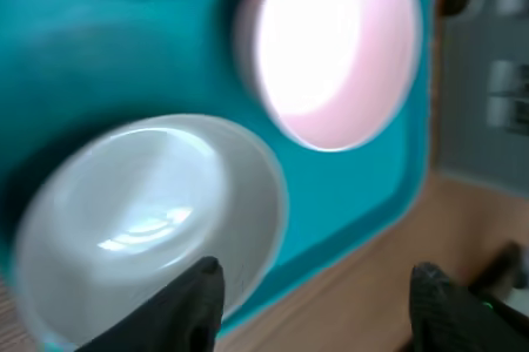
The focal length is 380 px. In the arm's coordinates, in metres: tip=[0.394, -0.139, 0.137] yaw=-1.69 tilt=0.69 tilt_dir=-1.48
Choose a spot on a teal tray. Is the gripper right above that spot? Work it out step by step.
Teal tray: at (80, 54)
Where the gripper would land: (151, 140)
Gap right in the picture ≈ -0.023 m
Gap up in the picture ≈ 0.045 m
Picture right, in the arm's axes = (cos(yaw), sin(yaw)) = (cos(-1.69), sin(-1.69)) = (-0.119, -0.993)
Picture up, in the arm's axes = (-sin(yaw), cos(yaw)) = (0.993, -0.119)
Move = gap right · picture right + gap up · picture up = -0.023 · (-0.119, -0.993) + 0.045 · (0.993, -0.119) = (0.047, 0.017) m
Goal = tip + move = (0.394, -0.139) + (0.047, 0.017) = (0.441, -0.122) m
Length of the move = √(0.047² + 0.017²) = 0.050 m
Lined up (within 0.02 m)? 0.050 ≥ 0.02, so no
